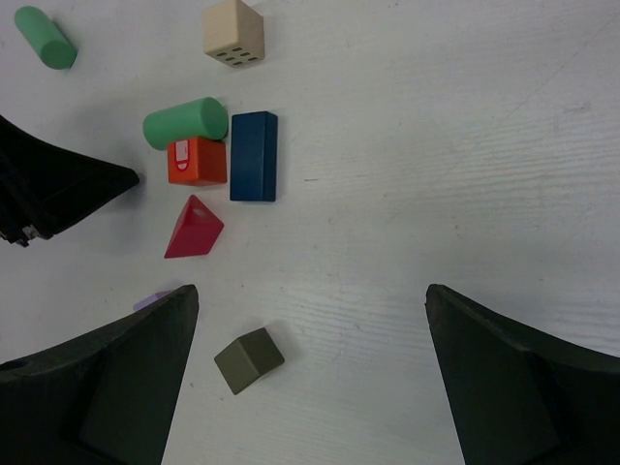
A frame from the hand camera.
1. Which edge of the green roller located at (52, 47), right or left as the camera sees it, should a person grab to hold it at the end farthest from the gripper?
left
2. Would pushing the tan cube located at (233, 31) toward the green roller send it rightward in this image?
no
